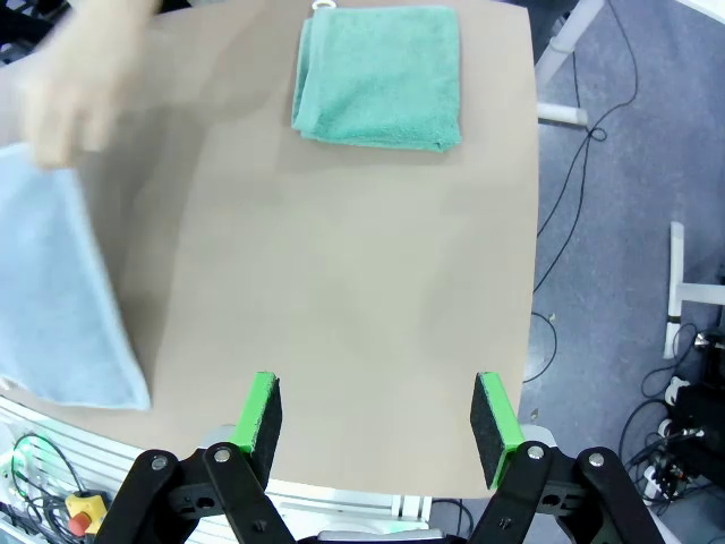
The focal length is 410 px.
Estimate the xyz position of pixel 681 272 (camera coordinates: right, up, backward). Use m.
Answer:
(1.158, 0.032, -1.182)

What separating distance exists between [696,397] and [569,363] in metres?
0.51

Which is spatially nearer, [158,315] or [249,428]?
[249,428]

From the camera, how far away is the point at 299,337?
1.425 feet

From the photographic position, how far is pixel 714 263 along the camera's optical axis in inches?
46.95

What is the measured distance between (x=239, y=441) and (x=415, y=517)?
0.57m

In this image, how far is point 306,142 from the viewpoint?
43.1 centimetres

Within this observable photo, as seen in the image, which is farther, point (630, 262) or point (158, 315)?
point (630, 262)

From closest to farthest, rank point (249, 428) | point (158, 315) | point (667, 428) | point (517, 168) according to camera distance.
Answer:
1. point (249, 428)
2. point (517, 168)
3. point (158, 315)
4. point (667, 428)

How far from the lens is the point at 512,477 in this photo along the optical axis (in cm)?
8.6

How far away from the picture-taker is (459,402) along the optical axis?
0.42 m

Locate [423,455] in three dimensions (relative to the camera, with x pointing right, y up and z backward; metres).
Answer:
(0.065, -0.192, -0.424)

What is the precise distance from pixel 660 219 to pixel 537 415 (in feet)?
2.79

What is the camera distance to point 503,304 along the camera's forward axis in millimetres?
416

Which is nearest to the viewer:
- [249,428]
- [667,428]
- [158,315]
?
[249,428]

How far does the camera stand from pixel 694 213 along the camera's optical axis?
3.933ft

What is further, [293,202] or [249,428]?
[293,202]

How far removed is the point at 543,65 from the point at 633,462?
4.673ft

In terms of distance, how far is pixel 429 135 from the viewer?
0.40m

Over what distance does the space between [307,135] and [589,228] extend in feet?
3.91

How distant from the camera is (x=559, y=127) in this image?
125.2 centimetres

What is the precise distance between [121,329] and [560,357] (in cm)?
129.2

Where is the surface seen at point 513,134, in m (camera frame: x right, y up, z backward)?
(0.165, 0.162, -0.412)
